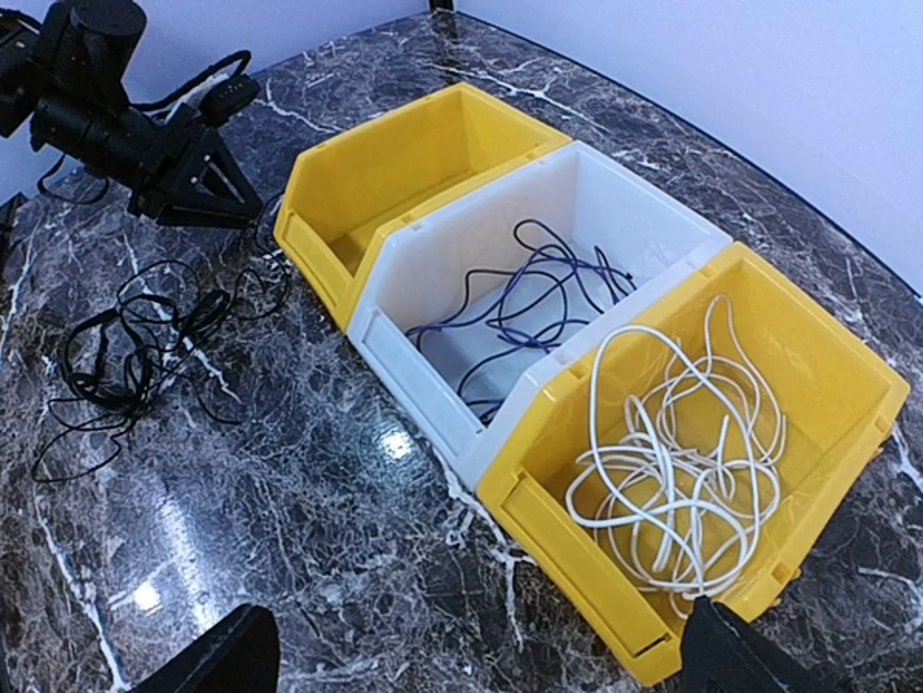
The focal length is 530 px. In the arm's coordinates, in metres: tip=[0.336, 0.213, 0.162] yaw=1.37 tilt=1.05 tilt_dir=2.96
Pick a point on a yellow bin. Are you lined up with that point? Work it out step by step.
Yellow bin: pixel (402, 165)
Going straight down, the gripper lands at: (495, 668)
Gap right in the picture ≈ -0.063 m
Gap up in the picture ≈ 0.329 m
Picture right, in the arm's axes = (cos(yaw), sin(yaw)) = (cos(1.37), sin(1.37)) = (0.199, 0.980)
Picture up, in the arm's axes = (-sin(yaw), cos(yaw)) = (-0.980, 0.199)
Move = gap right × picture right + gap up × picture up = -0.063 × (0.199, 0.980) + 0.329 × (-0.980, 0.199) = (-0.335, 0.004) m
Goal = tip + move = (0.336, 0.213) + (-0.335, 0.004) = (0.001, 0.217) m
Distance to move = √((-0.335)² + 0.004²) = 0.335 m
Lined up (within 0.02 m)? 0.335 ≥ 0.02, so no
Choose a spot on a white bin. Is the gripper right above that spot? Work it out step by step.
White bin: pixel (587, 196)
Going straight down, the gripper lands at: (495, 668)
Gap right in the picture ≈ 0.064 m
Gap up in the picture ≈ 0.260 m
Picture right, in the arm's axes = (cos(yaw), sin(yaw)) = (cos(1.37), sin(1.37)) = (0.199, 0.980)
Picture up, in the arm's axes = (-sin(yaw), cos(yaw)) = (-0.980, 0.199)
Move = gap right × picture right + gap up × picture up = 0.064 × (0.199, 0.980) + 0.260 × (-0.980, 0.199) = (-0.242, 0.114) m
Goal = tip + move = (0.336, 0.213) + (-0.242, 0.114) = (0.094, 0.327) m
Distance to move = √((-0.242)² + 0.114²) = 0.268 m
Lined up (within 0.02 m)? 0.268 ≥ 0.02, so no
